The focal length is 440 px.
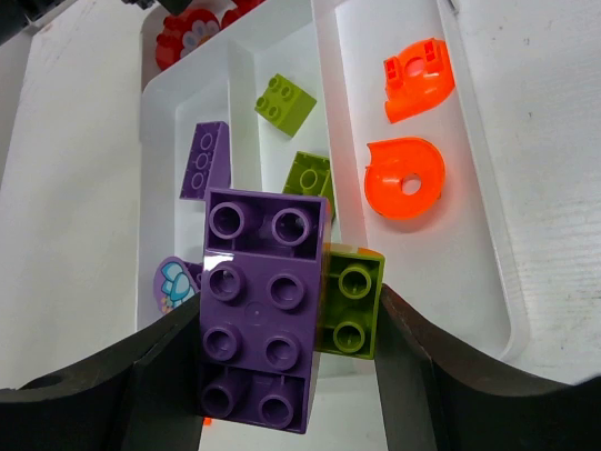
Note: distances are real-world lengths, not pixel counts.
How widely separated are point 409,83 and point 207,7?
0.758 feet

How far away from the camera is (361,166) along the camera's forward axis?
0.280 m

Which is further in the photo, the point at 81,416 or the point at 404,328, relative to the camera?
the point at 404,328

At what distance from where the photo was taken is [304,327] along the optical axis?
11.0 centimetres

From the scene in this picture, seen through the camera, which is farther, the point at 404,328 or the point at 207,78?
the point at 207,78

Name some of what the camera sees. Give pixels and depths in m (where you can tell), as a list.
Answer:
- green brick (349, 303): 0.130 m
- tray (486, 224)
- purple brick (258, 324): 0.112 m

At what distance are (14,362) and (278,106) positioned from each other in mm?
454

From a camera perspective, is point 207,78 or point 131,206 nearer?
point 207,78

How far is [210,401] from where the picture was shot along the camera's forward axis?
11.5cm

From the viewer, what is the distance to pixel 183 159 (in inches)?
15.61

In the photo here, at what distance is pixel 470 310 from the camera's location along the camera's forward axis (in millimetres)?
223

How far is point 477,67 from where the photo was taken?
9.98 inches

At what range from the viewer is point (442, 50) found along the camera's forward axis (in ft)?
0.821

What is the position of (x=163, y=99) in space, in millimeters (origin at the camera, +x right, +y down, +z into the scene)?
(-125, -115, 406)

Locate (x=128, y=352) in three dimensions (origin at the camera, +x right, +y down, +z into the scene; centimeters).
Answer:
(-3.6, 2.6, 9.1)

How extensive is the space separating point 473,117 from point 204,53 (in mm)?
230

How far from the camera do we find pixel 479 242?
22.8 centimetres

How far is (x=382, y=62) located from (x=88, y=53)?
0.461 metres
